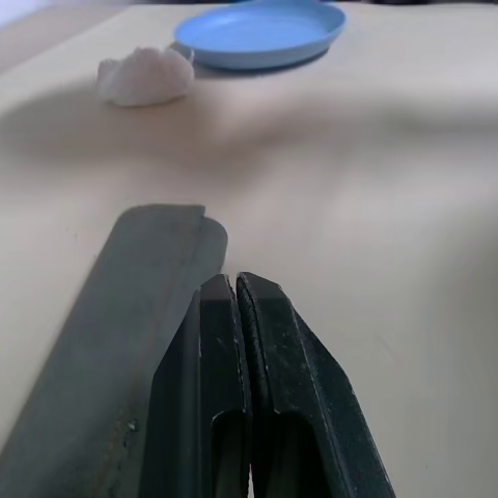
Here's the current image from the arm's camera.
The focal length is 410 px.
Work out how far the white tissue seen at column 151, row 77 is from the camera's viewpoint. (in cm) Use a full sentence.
In this image, the depth of the white tissue seen at column 151, row 77 is roughly 37.0cm.

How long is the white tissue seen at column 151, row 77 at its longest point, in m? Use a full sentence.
The estimate for the length of the white tissue seen at column 151, row 77 is 0.090m.

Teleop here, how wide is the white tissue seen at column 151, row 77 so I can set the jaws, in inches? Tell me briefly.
The white tissue seen at column 151, row 77 measures 1.9in across.

